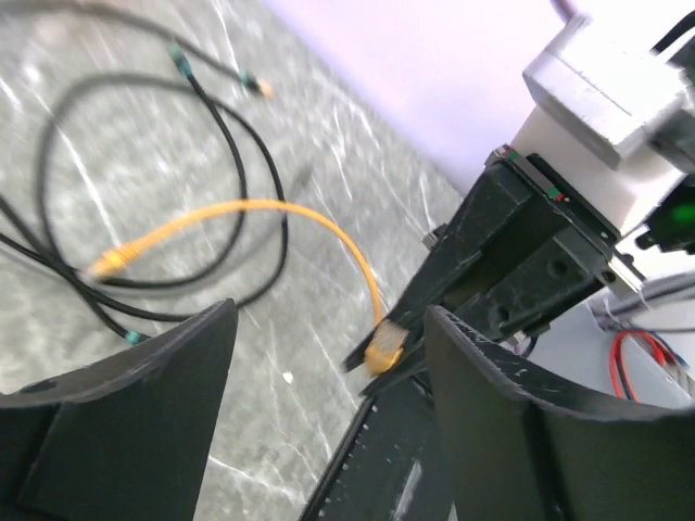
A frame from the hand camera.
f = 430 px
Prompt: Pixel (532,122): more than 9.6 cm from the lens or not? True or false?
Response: true

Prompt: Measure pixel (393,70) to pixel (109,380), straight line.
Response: 66.0 cm

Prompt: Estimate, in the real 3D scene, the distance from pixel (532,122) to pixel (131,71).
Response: 43.4 cm

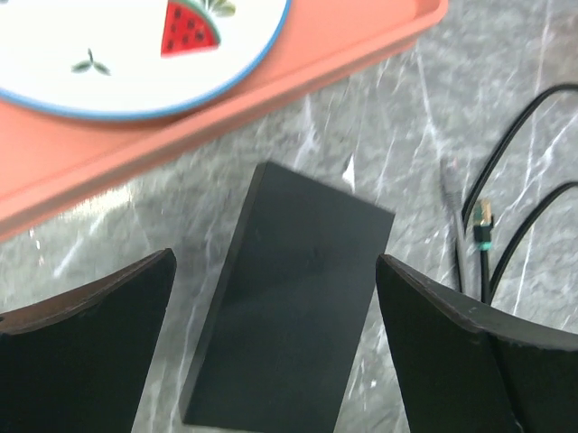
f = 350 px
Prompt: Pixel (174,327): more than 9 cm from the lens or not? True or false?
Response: true

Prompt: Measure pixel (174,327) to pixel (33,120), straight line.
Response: 13.5 cm

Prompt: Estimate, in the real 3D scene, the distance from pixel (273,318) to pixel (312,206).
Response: 7.3 cm

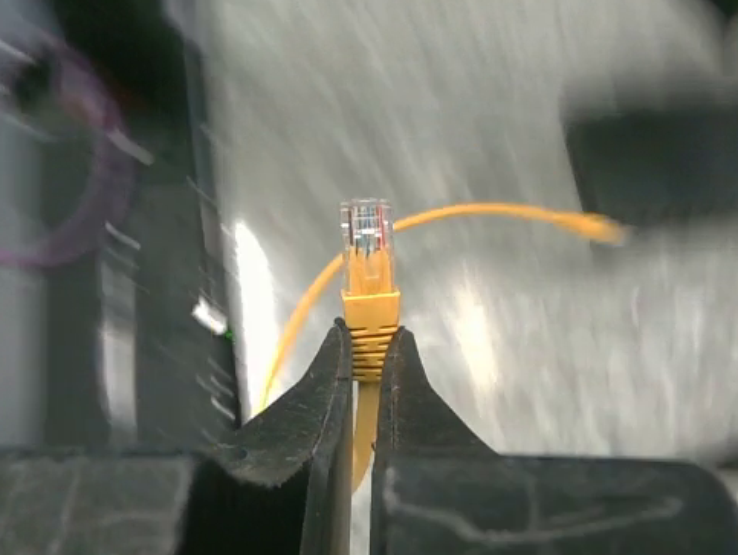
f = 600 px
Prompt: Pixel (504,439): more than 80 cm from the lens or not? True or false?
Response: false

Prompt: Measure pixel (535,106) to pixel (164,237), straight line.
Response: 29.0 cm

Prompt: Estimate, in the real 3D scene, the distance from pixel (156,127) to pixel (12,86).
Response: 12.5 cm

